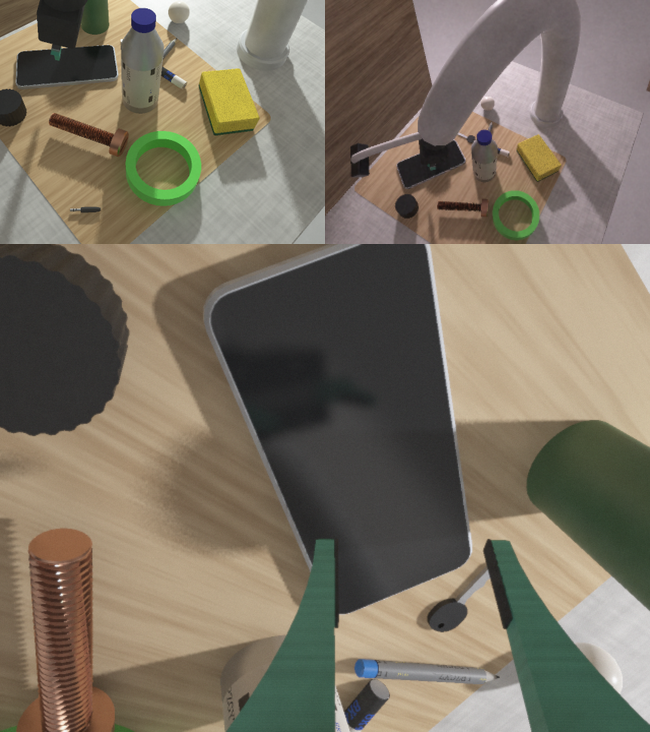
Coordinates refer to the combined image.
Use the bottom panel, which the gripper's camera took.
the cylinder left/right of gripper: Right.
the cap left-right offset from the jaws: 9.4 centimeters left.
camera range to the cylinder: 19.4 centimeters.
